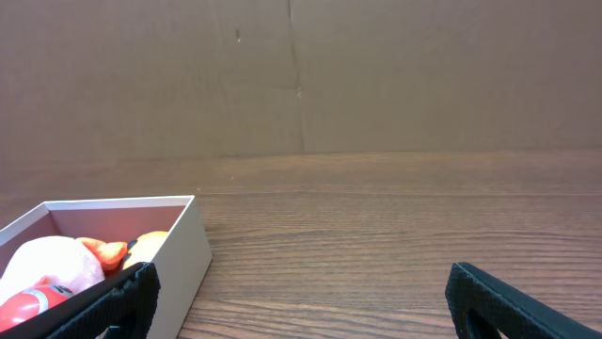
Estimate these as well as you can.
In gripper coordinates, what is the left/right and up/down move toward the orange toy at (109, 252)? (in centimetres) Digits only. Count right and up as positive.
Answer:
(-21.6, -16.0)
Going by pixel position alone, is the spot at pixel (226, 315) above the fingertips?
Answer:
no
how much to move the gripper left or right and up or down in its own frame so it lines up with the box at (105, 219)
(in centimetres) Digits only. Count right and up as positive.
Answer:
(-23.6, -13.9)
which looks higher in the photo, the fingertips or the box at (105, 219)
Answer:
the box at (105, 219)
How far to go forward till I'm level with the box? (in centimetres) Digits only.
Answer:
23.6
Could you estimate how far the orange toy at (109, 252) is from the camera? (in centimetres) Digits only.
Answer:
34.5
